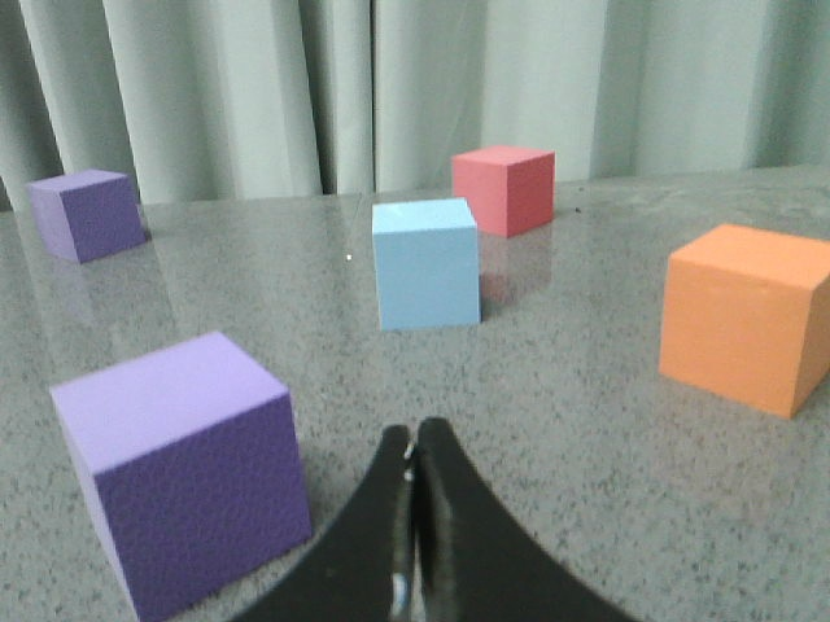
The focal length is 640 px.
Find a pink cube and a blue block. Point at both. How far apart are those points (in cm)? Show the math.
Pink cube: pixel (506, 182), depth ≈ 50.5 cm
Blue block: pixel (424, 239), depth ≈ 36.1 cm
Difference in the image plane ≈ 8.9 cm
Depth difference = 50.5 - 36.1 = 14.4 cm
Total distance = sqrt(difference in the image plane^2 + depth difference^2) = sqrt(8.9^2 + 14.4^2) = 16.9 cm
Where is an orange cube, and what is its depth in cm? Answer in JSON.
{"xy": [747, 290], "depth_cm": 27.2}
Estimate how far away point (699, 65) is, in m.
0.667
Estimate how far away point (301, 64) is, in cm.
65.1
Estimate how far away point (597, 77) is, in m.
0.645
